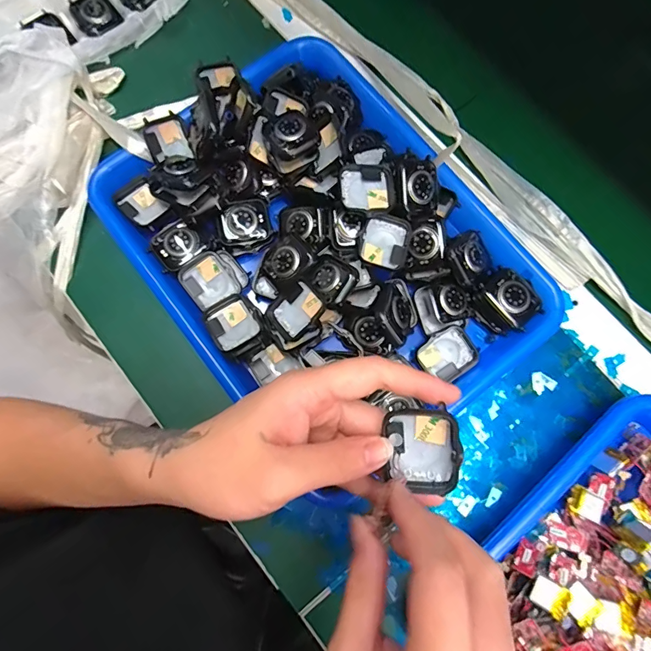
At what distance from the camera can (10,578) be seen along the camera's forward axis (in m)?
0.22

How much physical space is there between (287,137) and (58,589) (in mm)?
332

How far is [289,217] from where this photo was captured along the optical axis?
339 mm

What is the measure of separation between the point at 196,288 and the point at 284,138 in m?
0.14

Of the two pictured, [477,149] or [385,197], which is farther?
[477,149]

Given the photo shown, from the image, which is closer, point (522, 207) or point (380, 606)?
point (380, 606)

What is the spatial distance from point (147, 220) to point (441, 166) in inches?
9.52

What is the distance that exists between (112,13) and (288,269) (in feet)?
1.01

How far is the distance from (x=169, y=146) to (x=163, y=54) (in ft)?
0.39

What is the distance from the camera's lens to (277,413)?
19.8 cm

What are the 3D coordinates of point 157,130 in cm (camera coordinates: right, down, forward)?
(-13.7, -15.9, 33.7)

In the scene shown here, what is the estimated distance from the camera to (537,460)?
320 millimetres

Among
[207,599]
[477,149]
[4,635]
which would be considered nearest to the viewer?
[4,635]

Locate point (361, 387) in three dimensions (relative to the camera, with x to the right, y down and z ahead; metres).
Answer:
(0.018, 0.031, 0.206)

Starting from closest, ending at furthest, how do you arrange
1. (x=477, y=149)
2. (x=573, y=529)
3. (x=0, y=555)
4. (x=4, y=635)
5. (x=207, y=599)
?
(x=4, y=635) → (x=0, y=555) → (x=573, y=529) → (x=207, y=599) → (x=477, y=149)

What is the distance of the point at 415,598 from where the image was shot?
0.518 feet

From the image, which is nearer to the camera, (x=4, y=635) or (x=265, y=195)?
(x=4, y=635)

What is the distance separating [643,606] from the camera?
0.26 m

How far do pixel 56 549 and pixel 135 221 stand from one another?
238 mm

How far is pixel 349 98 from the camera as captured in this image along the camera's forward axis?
35.2 centimetres

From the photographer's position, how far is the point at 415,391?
0.21 m

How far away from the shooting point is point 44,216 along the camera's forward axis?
340 mm

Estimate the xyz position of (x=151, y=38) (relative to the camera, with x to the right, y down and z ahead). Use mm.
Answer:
(-165, -272, 391)
